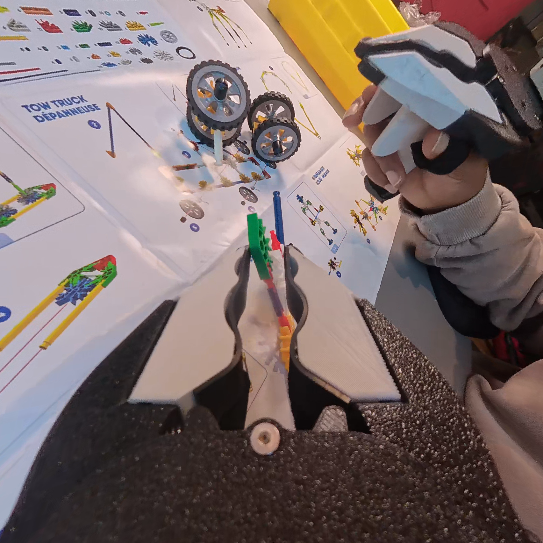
Measure the straight-line distance from point column 257, row 172 to point column 8, row 507. [inches] Just the number.
=> 10
From where the camera is, is the loose blue rod seen at column 276, row 214 the more distant one compared to the instruction sheet seen at column 75, row 222? Return a boolean.
=> true
Based on this photo, what's the distance between the orange connector seen at column 285, row 334 and the instruction sheet seen at column 75, row 222 (inches)? Just the number.
=> 6
Need to know how much deeper point column 257, row 172 is than the green connector seen at column 257, row 235. [inches] Just the number.
=> 4
Estimate the real-world distance between the loose blue rod seen at column 276, row 214 and the green connector seen at column 257, row 235. [inches] Just the number.
=> 3
Point column 512, row 292 and the orange connector seen at column 285, row 334: which of them is farther from the lens?
=> point column 512, row 292
what's the real distance point column 509, row 72 to point column 352, row 340
[inches] Just the number.
=> 9
